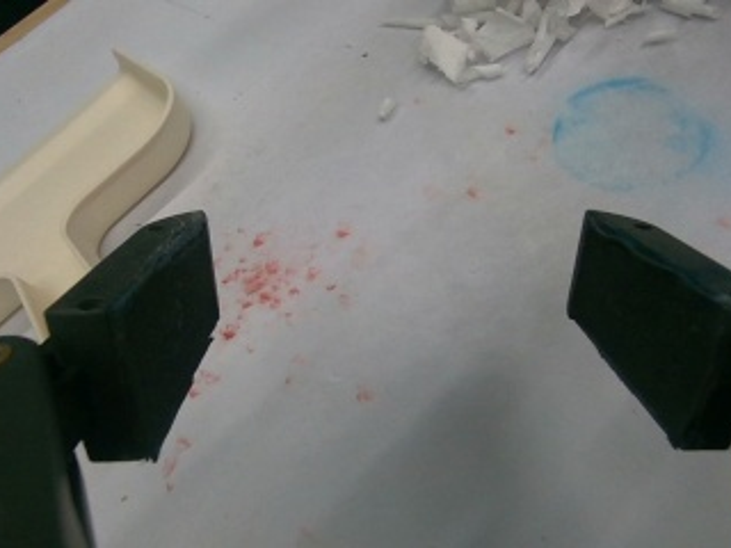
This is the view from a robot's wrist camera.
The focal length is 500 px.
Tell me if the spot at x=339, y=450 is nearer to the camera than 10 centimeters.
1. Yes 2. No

2

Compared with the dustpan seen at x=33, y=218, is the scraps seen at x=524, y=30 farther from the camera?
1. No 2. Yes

1

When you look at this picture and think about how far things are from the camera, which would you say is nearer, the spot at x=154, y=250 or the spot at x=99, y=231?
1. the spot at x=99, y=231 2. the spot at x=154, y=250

2

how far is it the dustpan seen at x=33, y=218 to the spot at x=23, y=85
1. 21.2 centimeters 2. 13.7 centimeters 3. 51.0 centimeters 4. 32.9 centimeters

2

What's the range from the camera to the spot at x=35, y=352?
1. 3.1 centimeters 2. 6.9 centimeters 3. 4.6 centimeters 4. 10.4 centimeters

2

